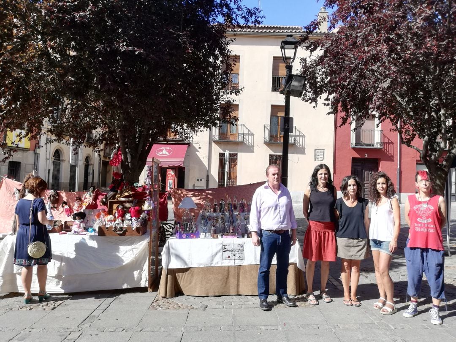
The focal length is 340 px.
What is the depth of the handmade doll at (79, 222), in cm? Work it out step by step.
Edge pixels: (79, 211), (78, 233)
Actual span: about 30.7 cm
Apparent span = sqrt((79 - 78)^2 + (233 - 211)^2) = 22 px
Distance = focal length * actual span / apparent span = 340 * 30.7 / 22 = 474.5 cm
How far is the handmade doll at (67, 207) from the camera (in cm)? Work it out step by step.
Edge pixels: (63, 200), (70, 216)
Actual span: about 26.7 cm
Apparent span = sqrt((70 - 63)^2 + (216 - 200)^2) = 17 px
Distance = focal length * actual span / apparent span = 340 * 26.7 / 17 = 534.0 cm
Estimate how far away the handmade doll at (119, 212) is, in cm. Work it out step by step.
Edge pixels: (119, 204), (119, 218)
Actual span: about 19.8 cm
Apparent span = 218 - 204 = 14 px
Distance = focal length * actual span / apparent span = 340 * 19.8 / 14 = 480.9 cm
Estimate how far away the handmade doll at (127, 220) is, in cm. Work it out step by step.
Edge pixels: (127, 212), (127, 226)
Actual span: about 19.1 cm
Apparent span = 226 - 212 = 14 px
Distance = focal length * actual span / apparent span = 340 * 19.1 / 14 = 463.9 cm
